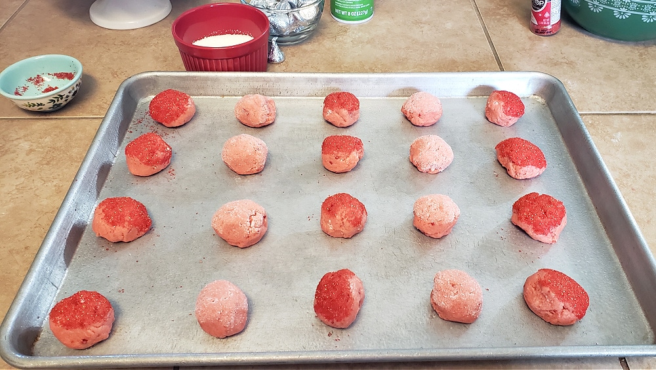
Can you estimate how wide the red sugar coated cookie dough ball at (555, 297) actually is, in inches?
Probably around 1.8 inches.
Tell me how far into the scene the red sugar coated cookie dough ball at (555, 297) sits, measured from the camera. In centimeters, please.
About 41.4 centimeters.
